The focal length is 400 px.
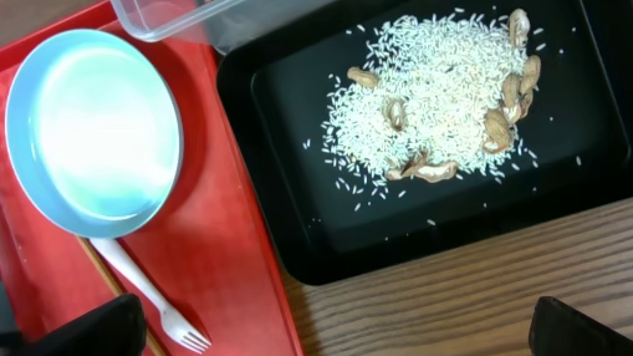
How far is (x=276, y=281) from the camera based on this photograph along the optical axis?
346 millimetres

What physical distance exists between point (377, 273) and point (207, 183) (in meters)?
0.166

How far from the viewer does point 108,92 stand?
0.369 meters

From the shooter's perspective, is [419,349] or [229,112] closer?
[229,112]

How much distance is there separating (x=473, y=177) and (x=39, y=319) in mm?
456

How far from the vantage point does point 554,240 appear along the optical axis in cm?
28.8

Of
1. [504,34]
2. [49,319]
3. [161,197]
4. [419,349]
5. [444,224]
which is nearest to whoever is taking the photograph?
[504,34]

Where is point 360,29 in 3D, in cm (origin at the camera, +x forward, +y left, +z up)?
(30.2, -3.3, 11.3)

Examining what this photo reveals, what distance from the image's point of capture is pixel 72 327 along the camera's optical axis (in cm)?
7.6

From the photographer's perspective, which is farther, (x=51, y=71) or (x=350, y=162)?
(x=51, y=71)

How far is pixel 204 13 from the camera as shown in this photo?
231 mm

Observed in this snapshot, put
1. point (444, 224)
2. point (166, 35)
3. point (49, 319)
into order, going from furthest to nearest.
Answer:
point (49, 319) > point (444, 224) > point (166, 35)

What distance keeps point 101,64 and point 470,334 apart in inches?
15.33

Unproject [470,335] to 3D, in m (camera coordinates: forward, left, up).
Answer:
(0.317, -0.123, -0.125)

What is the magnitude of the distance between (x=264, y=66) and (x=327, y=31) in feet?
0.194

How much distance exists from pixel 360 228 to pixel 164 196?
168 millimetres

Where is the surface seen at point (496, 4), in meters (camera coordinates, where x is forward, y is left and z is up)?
(0.273, -0.127, 0.122)

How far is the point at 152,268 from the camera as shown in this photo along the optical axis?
390 mm

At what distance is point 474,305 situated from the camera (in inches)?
12.31

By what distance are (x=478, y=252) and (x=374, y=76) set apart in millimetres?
156

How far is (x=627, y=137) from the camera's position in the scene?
0.857 ft

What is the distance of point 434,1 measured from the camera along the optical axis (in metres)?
0.284

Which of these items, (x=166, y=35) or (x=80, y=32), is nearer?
(x=166, y=35)
